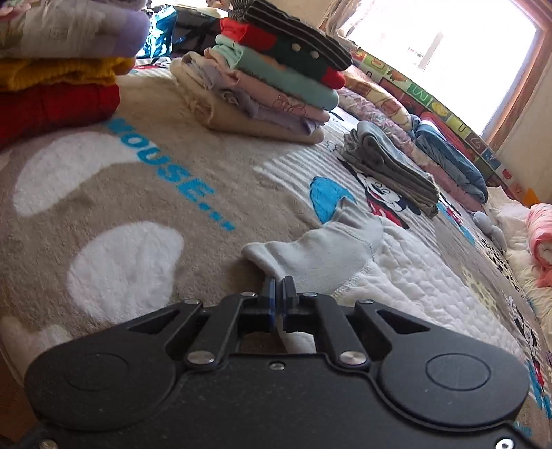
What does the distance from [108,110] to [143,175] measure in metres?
0.10

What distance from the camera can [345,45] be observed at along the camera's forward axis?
1.35 metres

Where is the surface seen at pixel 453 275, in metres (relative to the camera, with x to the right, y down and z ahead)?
(0.254, 0.076, 0.302)

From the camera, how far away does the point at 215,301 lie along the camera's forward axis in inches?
5.69

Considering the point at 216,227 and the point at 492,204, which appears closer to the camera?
the point at 216,227

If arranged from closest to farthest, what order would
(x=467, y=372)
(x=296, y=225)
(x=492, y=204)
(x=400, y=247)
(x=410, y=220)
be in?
(x=467, y=372) < (x=296, y=225) < (x=400, y=247) < (x=410, y=220) < (x=492, y=204)

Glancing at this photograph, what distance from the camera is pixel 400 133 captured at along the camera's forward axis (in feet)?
3.73

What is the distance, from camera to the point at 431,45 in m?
1.24

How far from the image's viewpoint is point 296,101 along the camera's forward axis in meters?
0.36

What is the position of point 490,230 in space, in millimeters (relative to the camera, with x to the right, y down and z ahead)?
(988, 38, 889)

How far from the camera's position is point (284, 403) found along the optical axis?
0.04 metres

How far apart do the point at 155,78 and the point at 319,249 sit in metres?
0.42

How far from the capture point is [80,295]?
103 millimetres

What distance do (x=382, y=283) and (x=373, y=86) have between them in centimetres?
134.3

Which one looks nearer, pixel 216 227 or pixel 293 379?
pixel 293 379

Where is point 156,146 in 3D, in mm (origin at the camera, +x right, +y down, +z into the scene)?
(-119, -75, 227)

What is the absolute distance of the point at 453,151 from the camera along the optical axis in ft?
3.57

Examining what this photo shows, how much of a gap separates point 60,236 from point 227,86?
0.26 m

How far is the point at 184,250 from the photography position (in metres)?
0.16

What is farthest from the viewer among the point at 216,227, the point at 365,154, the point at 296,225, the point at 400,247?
the point at 365,154

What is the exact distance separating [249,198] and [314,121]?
0.816 ft

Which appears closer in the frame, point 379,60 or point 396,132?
point 396,132

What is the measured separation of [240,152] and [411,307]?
251 millimetres
